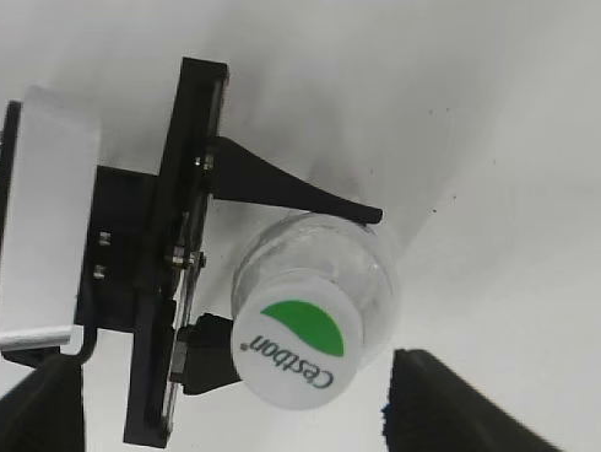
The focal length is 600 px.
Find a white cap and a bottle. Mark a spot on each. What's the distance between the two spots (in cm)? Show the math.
White cap: pixel (298, 328), depth ≈ 14.3 cm
Bottle: pixel (315, 285), depth ≈ 14.6 cm
Difference across the image ≈ 1.1 cm
Depth difference = 14.6 - 14.3 = 0.3 cm
Straight-line distance = √(difference across the image² + depth difference²) = √(1.1² + 0.3²) = 1.1 cm
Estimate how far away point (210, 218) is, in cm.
32.4
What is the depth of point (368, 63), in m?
0.300
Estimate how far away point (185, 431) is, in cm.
34.5
